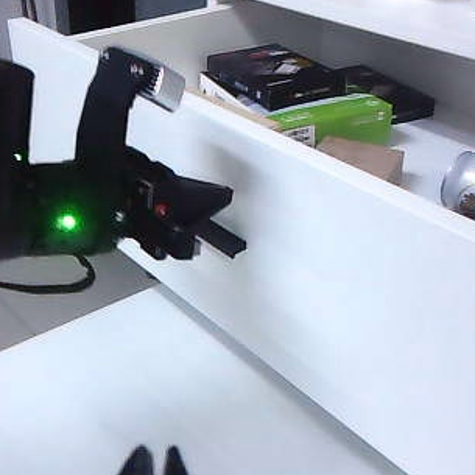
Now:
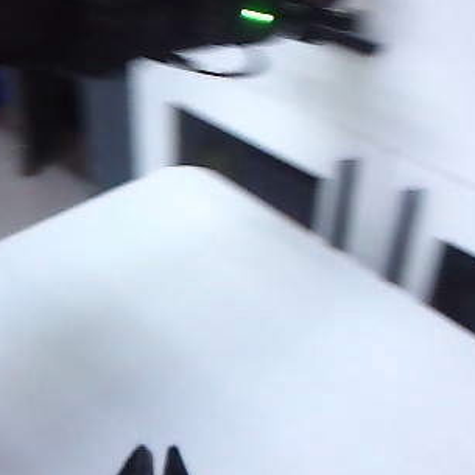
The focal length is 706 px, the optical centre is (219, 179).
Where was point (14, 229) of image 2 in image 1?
[69, 308]
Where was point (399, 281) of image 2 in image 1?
hidden
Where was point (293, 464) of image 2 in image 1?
out of view
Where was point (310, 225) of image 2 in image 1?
hidden
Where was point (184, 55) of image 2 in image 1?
moved
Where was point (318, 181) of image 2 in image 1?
hidden
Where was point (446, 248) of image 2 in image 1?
out of view
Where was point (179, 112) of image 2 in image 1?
hidden
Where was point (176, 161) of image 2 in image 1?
hidden
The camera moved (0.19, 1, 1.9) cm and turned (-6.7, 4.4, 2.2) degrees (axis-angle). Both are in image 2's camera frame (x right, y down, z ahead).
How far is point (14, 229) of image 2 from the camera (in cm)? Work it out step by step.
In image 1: (69, 308)
Lens distortion: small
Corrected for the turn = (69, 308) rotated by (6.7, -4.4, -2.2) degrees = (17, 232)
Parallax in x = 17 − 14 = 3 px, too small to triangulate
Estimated depth ≈ 204.0 cm
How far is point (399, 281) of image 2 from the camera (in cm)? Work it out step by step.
In image 1: hidden, so can't triangulate
Estimated depth ≈ 75.9 cm
